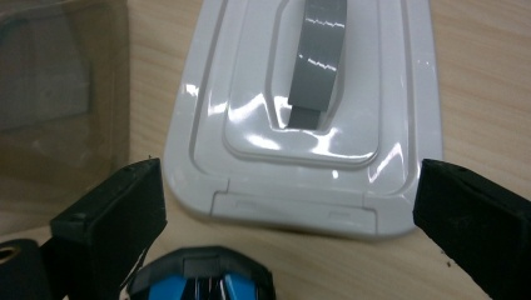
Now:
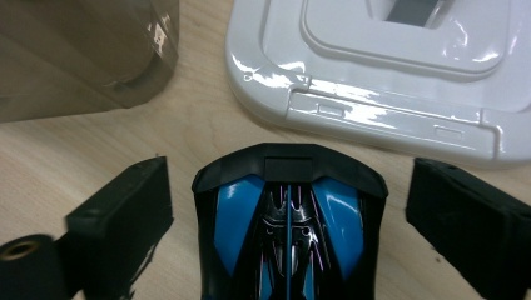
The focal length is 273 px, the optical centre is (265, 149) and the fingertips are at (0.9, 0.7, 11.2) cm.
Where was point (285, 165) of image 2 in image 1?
[198, 264]
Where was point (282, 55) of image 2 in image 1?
[209, 162]
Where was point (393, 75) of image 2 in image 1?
[297, 170]
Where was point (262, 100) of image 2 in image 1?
[191, 203]
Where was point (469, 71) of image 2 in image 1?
[352, 163]
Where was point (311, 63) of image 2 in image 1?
[232, 166]
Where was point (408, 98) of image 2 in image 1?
[308, 189]
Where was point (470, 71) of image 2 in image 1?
[353, 163]
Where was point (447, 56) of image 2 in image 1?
[336, 152]
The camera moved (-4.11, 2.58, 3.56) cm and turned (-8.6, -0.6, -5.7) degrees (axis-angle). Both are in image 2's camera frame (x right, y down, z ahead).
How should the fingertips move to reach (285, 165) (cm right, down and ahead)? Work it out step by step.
In image 1: (198, 264)
Lens distortion: small
Corrected for the turn = (198, 264) rotated by (8.6, 0.6, 5.7) degrees = (196, 212)
Disparity in x = 196 − 285 = -89 px
Pixels from centre = 196 − 265 = -69 px
Depth = (focal length × move right − pixels from centre × move ahead) / disparity = (273 × (-4.11) − (-69) × 3.56) / (-89) = (-1122.03 − (-245.64)) / (-89) = -876.39 / (-89) = 9.8 cm
Right of the camera = (x − centre x) × depth / focal length = (285 − 265) × 9.8 / 273 = 0.7 cm
Down from the camera = (y − centre y) × depth / focal length = (165 − 149) × 9.8 / 273 = 0.6 cm
Offset = (right, down, depth) − fingertips = (0.7, 0.6, 9.8) − (0.9, 0.7, 11.2) = (-0.2, -0.1, -1.4) cm
Between the fingers? yes
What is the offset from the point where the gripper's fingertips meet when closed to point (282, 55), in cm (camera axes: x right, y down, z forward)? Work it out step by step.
In image 1: (209, 162)
Lens distortion: small
Corrected for the turn = (209, 162) rotated by (8.6, 0.6, 5.7) degrees = (213, 115)
Disparity in x = 213 − 282 = -69 px
Pixels from centre = 213 − 265 = -52 px
Depth = (focal length × move right − pixels from centre × move ahead) / disparity = (273 × (-4.11) − (-52) × 3.56) / (-69) = (-1122.03 − (-185.12)) / (-69) = -936.91 / (-69) = 13.6 cm
Right of the camera = (x − centre x) × depth / focal length = (282 − 265) × 13.6 / 273 = 0.8 cm
Down from the camera = (y − centre y) × depth / focal length = (55 − 149) × 13.6 / 273 = -4.7 cm
Offset = (right, down, depth) − fingertips = (0.8, -4.7, 13.6) − (0.9, 0.7, 11.2) = (-0.1, -5.4, 2.4) cm
Between the fingers? no
